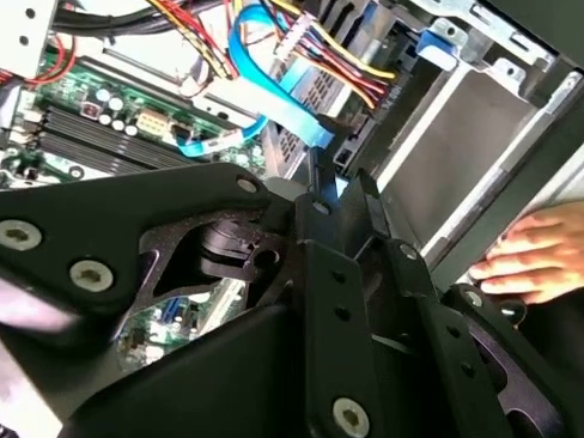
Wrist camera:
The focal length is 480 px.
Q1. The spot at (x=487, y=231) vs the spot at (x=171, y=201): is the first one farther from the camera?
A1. Yes

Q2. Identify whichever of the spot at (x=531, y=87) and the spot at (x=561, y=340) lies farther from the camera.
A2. The spot at (x=561, y=340)

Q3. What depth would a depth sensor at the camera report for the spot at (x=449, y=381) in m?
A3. 0.079 m

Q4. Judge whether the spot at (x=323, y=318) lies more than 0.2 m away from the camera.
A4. No

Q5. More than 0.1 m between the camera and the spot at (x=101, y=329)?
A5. No

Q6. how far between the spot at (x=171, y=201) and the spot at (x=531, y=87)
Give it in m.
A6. 0.177 m

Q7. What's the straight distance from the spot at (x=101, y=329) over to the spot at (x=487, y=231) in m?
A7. 0.211 m

